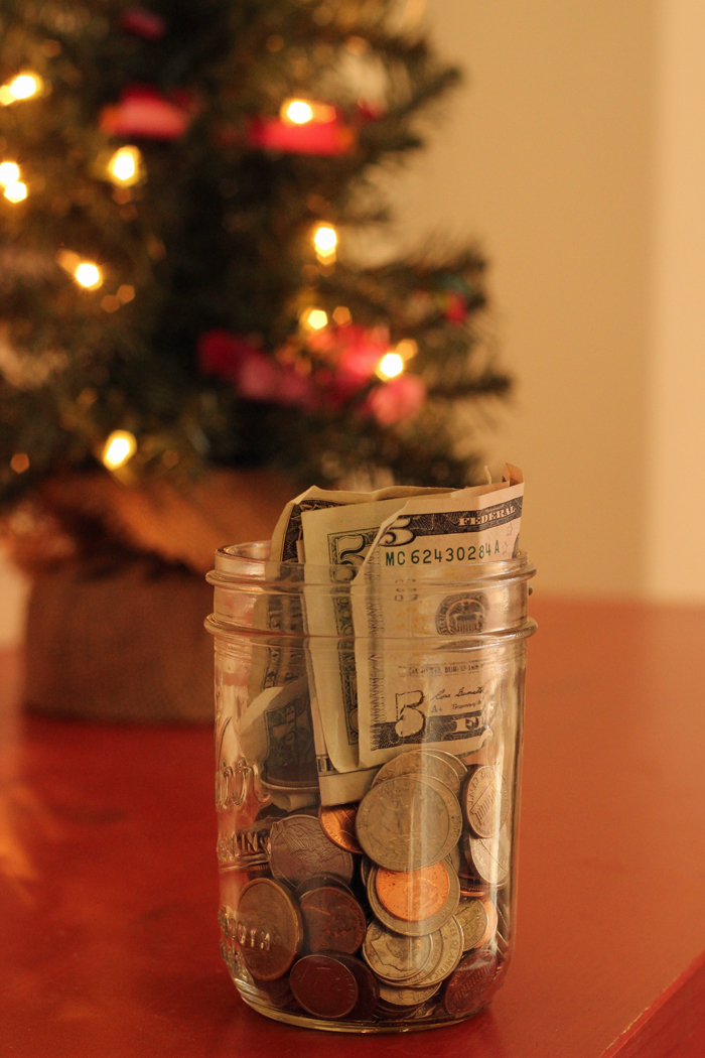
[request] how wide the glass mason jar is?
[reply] about 72 mm
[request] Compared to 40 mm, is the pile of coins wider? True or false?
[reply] true
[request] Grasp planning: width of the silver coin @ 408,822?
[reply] about 25 mm
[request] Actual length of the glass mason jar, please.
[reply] about 112 mm
